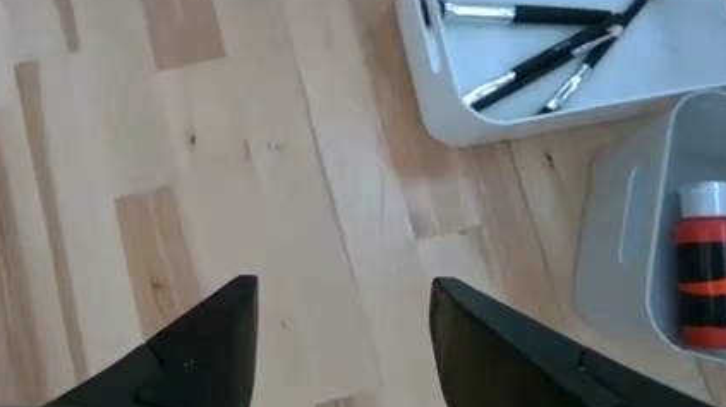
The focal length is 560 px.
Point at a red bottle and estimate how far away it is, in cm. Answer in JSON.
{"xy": [714, 303], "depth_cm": 32.4}
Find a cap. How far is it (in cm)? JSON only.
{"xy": [707, 194], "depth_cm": 33.8}
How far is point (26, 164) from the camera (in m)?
0.346
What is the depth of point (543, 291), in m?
0.353
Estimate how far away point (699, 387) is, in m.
0.349
